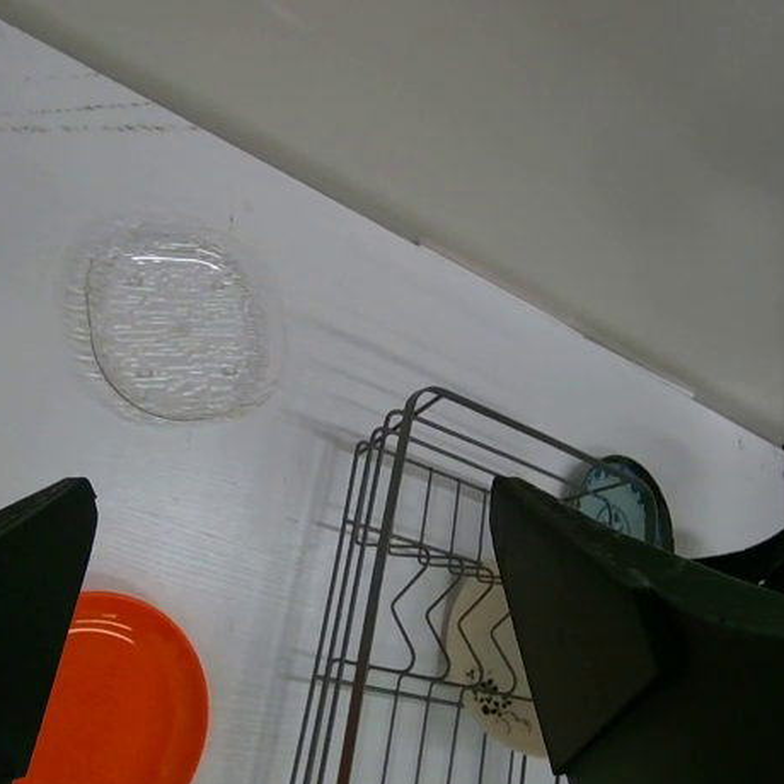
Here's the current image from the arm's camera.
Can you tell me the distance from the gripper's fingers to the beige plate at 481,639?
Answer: 434 mm
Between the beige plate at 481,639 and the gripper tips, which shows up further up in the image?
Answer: the gripper tips
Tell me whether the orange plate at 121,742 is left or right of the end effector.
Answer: left
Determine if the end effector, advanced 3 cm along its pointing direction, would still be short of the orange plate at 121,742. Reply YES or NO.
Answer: NO
